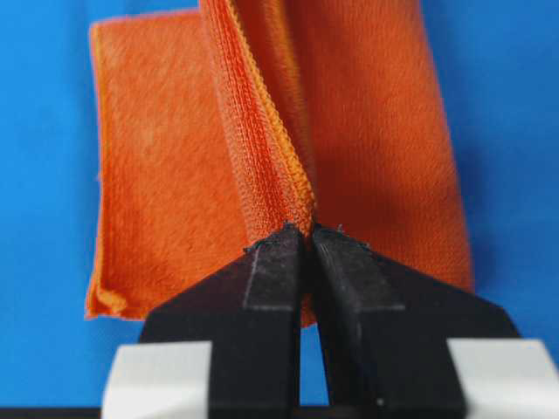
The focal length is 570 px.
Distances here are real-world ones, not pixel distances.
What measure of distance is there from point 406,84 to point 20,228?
0.180 metres

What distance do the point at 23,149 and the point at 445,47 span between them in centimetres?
19.5

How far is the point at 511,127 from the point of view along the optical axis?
0.760 feet

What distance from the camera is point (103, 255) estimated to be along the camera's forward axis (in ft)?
0.744

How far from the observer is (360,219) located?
0.698 ft

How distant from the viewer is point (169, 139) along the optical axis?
236 millimetres

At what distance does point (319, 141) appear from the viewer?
218 mm

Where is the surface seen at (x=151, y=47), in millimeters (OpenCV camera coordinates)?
(-53, -73, 243)

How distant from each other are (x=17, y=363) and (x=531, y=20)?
0.264m

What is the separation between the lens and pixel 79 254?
249 millimetres

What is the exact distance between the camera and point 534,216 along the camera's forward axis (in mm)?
226

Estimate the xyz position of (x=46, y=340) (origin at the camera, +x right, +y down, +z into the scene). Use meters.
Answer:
(-0.099, 0.053, 0.245)

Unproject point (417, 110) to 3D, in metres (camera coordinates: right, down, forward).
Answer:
(0.055, -0.042, 0.222)

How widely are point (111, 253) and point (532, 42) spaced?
195 millimetres

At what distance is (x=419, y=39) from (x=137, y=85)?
0.390 ft

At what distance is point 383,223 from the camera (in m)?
0.212

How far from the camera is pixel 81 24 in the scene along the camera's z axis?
26.3 cm

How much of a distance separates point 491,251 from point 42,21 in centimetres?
23.1
